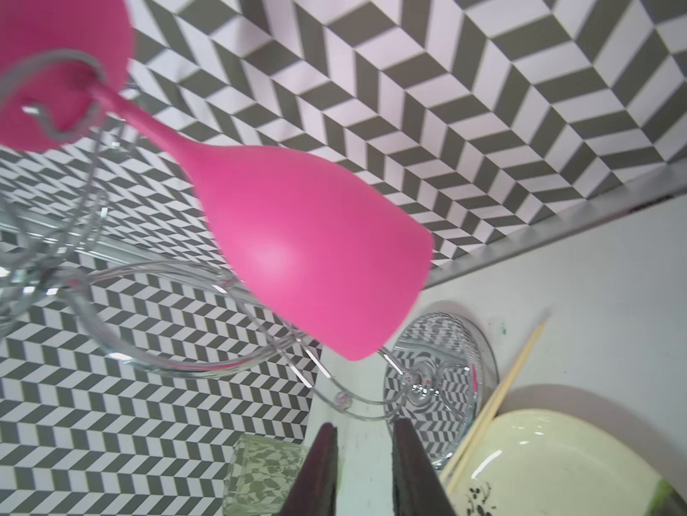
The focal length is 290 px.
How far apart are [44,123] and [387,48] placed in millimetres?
168

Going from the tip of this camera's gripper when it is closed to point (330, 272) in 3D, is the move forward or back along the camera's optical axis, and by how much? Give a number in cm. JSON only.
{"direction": "forward", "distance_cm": 2.6}

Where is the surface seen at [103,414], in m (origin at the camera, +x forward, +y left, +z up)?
(0.433, 0.363, -0.221)

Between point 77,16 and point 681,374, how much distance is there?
0.321 metres

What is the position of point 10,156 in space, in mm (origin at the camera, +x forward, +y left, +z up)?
(333, 373, 105)

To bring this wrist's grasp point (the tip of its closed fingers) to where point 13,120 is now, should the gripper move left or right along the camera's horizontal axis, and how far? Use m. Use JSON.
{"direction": "left", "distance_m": 0.119}

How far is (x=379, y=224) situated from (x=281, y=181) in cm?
4.5

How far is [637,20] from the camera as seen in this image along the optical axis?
144mm

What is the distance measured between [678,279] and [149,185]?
0.476 meters

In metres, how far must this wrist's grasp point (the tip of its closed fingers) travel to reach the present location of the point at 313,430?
0.472

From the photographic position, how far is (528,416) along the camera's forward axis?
205mm

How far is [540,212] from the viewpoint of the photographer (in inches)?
10.26

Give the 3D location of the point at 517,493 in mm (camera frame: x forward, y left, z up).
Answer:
(200, -125, -159)

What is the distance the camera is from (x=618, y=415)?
0.566 feet

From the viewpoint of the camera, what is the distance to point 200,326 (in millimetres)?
541

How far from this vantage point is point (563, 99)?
0.594ft

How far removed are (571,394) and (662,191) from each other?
147mm

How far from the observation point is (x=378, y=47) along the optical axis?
0.176 m

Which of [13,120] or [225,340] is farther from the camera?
[225,340]

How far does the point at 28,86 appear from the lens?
10.3 centimetres

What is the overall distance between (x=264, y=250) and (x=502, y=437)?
227mm

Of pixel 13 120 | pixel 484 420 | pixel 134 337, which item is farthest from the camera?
pixel 134 337

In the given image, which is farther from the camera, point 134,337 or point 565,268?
point 134,337

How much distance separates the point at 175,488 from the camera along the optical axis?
1.469 ft

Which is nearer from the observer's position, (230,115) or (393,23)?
(393,23)

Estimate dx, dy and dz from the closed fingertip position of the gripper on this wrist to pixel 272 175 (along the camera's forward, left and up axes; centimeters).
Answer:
(2.9, 3.2, 8.6)

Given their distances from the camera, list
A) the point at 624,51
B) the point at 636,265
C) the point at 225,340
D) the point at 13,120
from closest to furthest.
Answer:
1. the point at 13,120
2. the point at 624,51
3. the point at 636,265
4. the point at 225,340
